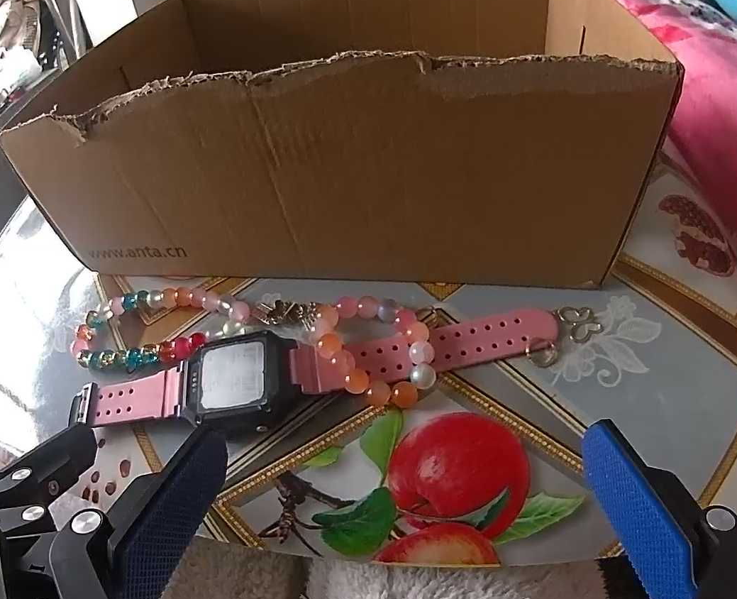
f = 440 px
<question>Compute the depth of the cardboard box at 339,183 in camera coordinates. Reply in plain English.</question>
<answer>About 6.4 inches from the camera.</answer>
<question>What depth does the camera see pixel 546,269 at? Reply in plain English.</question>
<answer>It's roughly 7.3 inches from the lens.</answer>
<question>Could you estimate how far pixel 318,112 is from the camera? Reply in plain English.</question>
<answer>Depth: 5.4 inches.</answer>
